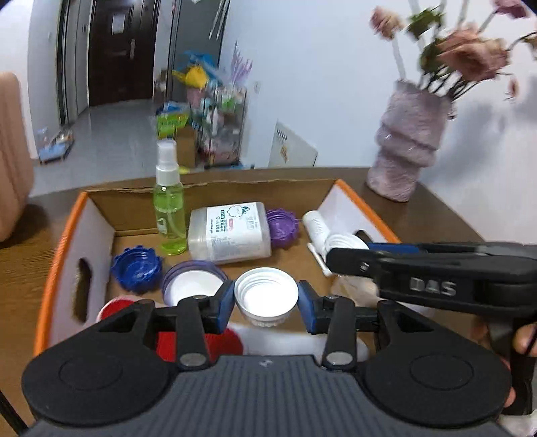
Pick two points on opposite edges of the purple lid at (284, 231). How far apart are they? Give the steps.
Real span ≈ 5.2 cm
Endpoints: (280, 208), (287, 247)
Span in pixels = √((287 - 280)² + (247 - 208)²) = 40 px
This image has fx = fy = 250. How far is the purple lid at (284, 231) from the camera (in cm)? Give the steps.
Distance = focal length · real span / span in pixels = 250 · 5.2 / 40 = 32.5 cm
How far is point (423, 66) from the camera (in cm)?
30.2
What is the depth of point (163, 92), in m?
2.902
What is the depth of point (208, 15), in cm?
191.0
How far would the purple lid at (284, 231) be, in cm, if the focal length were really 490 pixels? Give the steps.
Distance = focal length · real span / span in pixels = 490 · 5.2 / 40 = 63.7 cm
